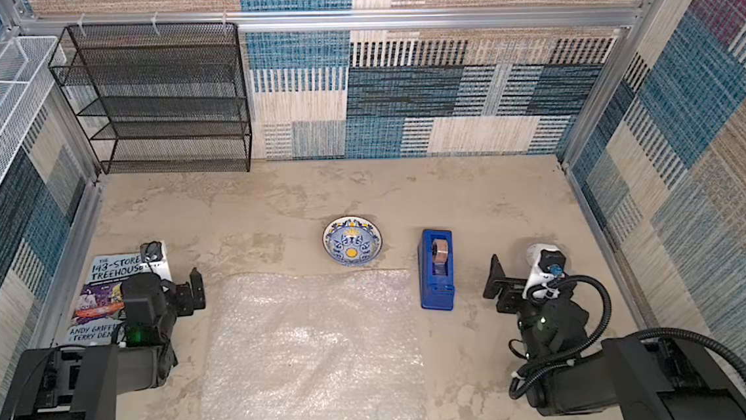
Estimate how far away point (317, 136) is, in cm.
122.1
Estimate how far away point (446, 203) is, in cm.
116.1
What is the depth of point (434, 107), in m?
1.165
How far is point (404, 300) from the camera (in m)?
0.976
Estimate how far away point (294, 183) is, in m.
1.189
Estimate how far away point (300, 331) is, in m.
0.942
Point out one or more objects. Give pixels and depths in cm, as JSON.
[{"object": "black mesh shelf rack", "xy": [168, 98], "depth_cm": 112.8}, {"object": "blue tape dispenser", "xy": [435, 254], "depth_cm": 97.7}]
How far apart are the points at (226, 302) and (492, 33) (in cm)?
76.3
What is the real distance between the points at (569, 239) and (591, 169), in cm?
20.9
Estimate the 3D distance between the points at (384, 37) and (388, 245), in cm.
43.3
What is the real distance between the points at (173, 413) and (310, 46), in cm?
74.8
